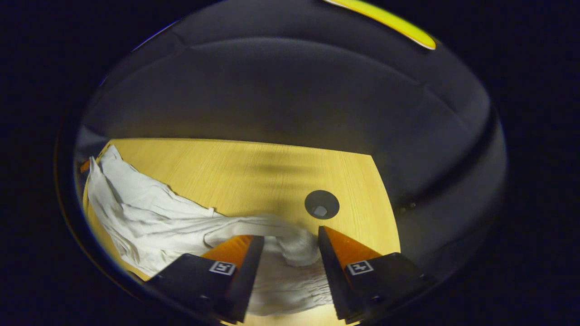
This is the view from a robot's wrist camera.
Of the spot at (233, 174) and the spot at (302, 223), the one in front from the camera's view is the spot at (302, 223).
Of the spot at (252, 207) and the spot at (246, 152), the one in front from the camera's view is the spot at (252, 207).
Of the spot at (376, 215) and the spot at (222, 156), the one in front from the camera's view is the spot at (376, 215).
